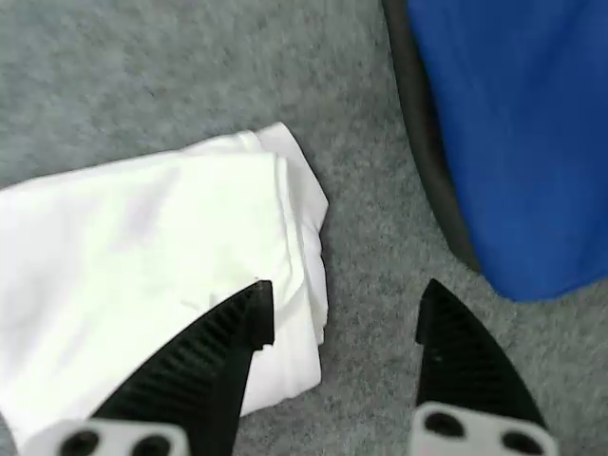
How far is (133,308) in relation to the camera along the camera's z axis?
0.230 meters

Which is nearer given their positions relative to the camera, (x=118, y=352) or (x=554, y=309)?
(x=118, y=352)

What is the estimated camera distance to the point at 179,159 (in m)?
0.221

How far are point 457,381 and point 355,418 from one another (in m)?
0.190

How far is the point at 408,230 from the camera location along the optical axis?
24.6 cm

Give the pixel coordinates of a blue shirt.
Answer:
[514, 123]

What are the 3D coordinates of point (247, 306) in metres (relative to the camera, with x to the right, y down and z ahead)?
(-0.013, 0.022, 0.116)

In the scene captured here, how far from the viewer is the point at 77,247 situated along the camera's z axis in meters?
0.221

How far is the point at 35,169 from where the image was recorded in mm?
213

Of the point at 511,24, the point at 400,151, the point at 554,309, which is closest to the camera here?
the point at 511,24

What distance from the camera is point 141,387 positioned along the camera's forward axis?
8.6cm

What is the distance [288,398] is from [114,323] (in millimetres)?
105

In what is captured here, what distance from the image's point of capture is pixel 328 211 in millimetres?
237

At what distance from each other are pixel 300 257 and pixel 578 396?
0.213 m

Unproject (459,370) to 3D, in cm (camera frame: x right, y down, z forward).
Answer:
(3.5, 3.1, 9.3)

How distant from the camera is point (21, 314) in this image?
22.1 centimetres

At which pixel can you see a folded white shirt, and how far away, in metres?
[142, 247], 0.226 metres

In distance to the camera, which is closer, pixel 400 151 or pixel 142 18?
pixel 142 18

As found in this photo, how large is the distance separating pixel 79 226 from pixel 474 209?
0.195 m
